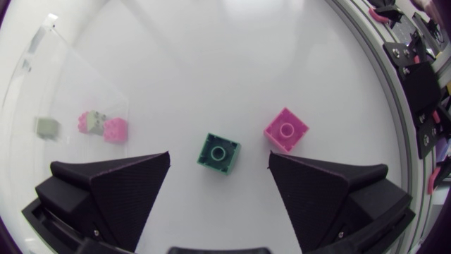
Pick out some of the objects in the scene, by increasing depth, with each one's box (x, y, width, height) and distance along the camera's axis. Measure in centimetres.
1. pink toy block: [264, 108, 45, 44], 13.9 cm
2. dark green toy block: [197, 133, 44, 42], 15.0 cm
3. pink toy block: [103, 118, 25, 25], 18.4 cm
4. light green toy block: [86, 111, 20, 24], 18.8 cm
5. pink toy block: [78, 111, 11, 22], 20.6 cm

